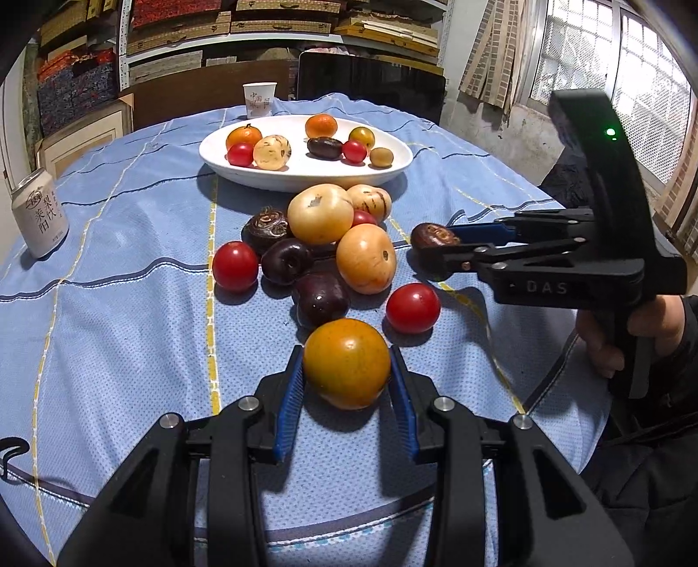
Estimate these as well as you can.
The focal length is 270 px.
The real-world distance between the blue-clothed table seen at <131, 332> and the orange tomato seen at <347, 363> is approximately 14 centimetres.
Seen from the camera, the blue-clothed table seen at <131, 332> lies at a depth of 12 centimetres.
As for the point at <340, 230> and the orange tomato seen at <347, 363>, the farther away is the point at <340, 230>.
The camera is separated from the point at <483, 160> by 42 centimetres.
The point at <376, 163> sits 29 centimetres from the camera.
